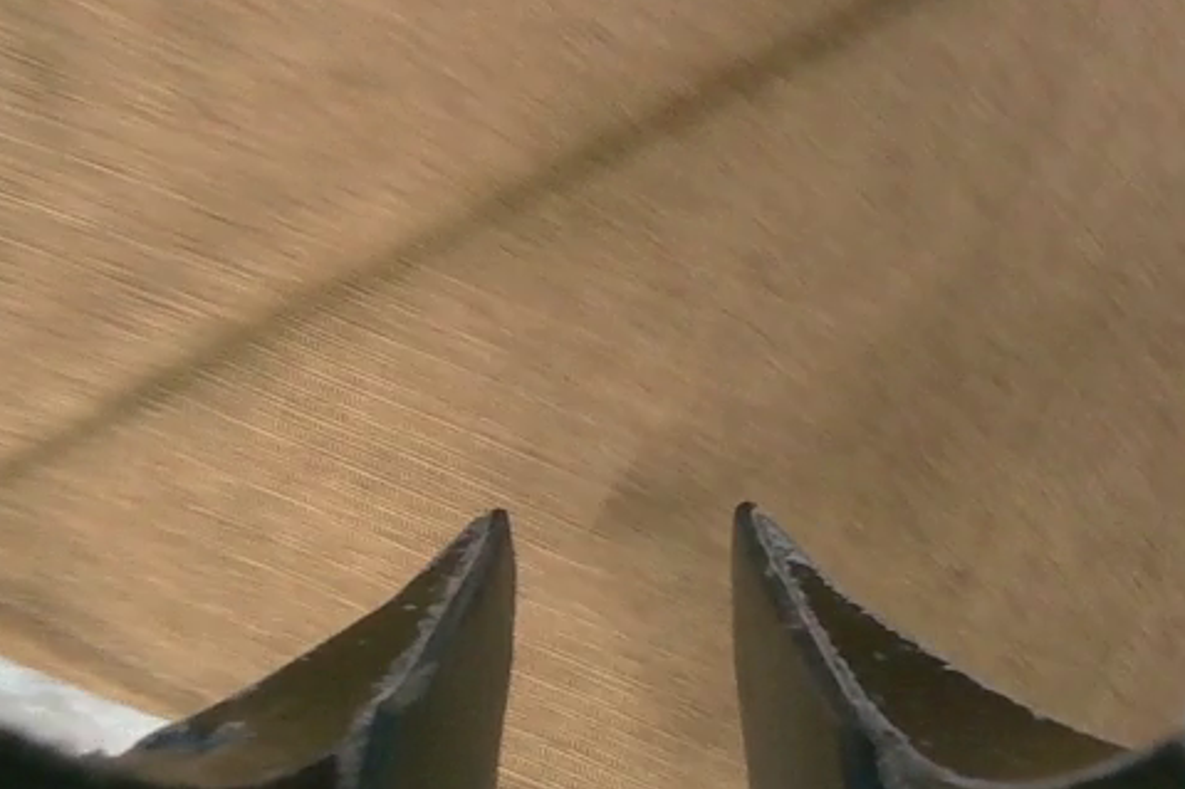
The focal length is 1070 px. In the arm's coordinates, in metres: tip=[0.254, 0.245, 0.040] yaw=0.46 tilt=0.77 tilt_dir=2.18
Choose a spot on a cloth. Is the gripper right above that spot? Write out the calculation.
Cloth: at (604, 176)
Spot straight below the gripper: (652, 490)
Error right in the image ≈ -0.008 m
Error up in the image ≈ 0.052 m
Image right, in the arm's axes = (cos(yaw), sin(yaw)) = (cos(0.46), sin(0.46)) = (0.896, 0.444)
Image up, in the arm's axes = (-sin(yaw), cos(yaw)) = (-0.444, 0.896)
Move = error right × image right + error up × image up = -0.008 × (0.896, 0.444) + 0.052 × (-0.444, 0.896) = (-0.030, 0.043) m
New position = tip + move = (0.254, 0.245) + (-0.030, 0.043) = (0.224, 0.288) m
Distance to move = √((-0.030)² + 0.043²) = 0.052 m
Lined up (within 0.02 m)? 0.052 ≥ 0.02, so no
